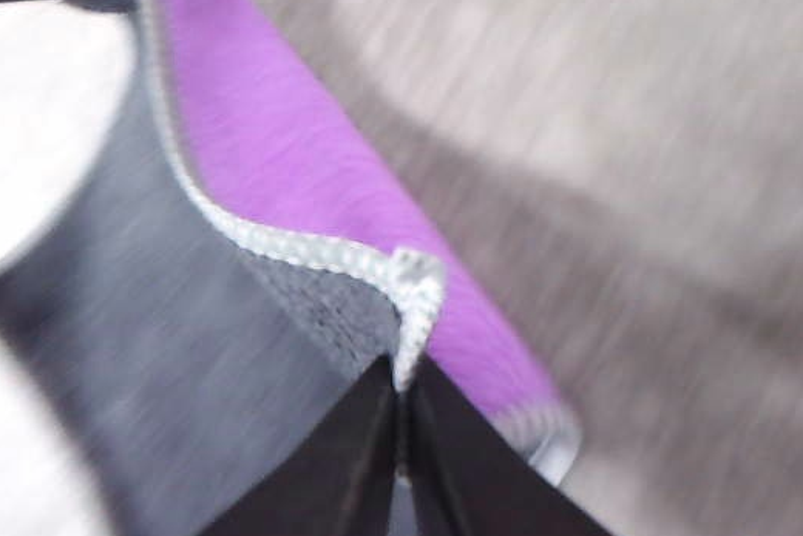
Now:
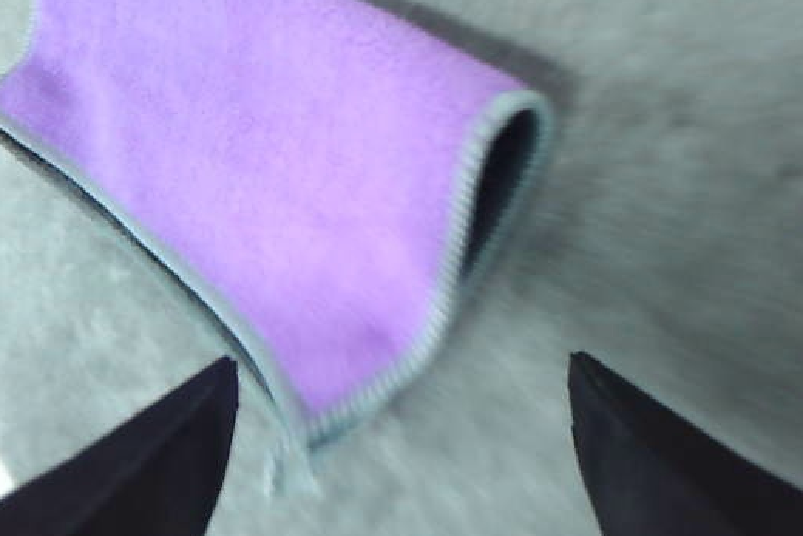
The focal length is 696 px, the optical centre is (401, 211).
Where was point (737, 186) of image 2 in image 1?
out of view
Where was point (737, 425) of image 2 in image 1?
out of view
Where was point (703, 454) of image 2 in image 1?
on the gripper
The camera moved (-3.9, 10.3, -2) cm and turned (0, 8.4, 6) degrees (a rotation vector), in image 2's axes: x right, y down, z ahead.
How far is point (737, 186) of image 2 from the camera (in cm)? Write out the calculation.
In image 1: out of view, so can't triangulate
Estimated depth ≈ 14.0 cm
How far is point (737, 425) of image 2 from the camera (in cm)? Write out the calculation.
In image 1: out of view, so can't triangulate
Estimated depth ≈ 13.6 cm
